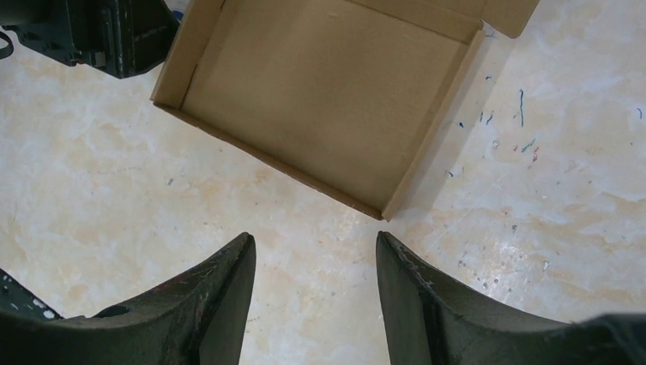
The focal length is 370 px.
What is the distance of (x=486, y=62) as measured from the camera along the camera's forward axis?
0.815 feet

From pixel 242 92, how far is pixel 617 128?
259 millimetres

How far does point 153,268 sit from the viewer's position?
1.035 ft

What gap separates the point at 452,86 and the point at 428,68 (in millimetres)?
21

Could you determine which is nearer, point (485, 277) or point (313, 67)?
point (485, 277)

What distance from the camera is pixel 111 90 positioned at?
13.09 inches

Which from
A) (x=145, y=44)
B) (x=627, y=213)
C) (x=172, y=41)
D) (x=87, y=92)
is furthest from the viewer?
(x=87, y=92)

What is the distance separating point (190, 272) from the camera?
0.328ft

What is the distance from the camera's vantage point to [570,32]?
0.772 ft

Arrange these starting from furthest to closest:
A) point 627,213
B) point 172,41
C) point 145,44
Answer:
point 172,41, point 145,44, point 627,213

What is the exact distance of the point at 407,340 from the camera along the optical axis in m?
0.10

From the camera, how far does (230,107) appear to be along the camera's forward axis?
299mm

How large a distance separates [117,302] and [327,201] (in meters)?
0.21

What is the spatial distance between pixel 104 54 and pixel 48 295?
0.25 meters

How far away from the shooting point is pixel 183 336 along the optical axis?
0.07 metres

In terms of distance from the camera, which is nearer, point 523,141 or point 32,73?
point 523,141

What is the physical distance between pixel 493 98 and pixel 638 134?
87 mm

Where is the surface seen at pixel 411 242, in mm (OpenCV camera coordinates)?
(62, 42, 258)

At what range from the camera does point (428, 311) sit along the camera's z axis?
0.08 metres

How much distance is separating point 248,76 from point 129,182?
141mm

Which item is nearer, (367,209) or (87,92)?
(367,209)

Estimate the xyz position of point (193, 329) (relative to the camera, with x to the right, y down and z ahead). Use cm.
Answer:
(-2.7, 3.0, 7.6)

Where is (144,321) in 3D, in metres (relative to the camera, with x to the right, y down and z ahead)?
(-0.030, 0.024, 0.062)
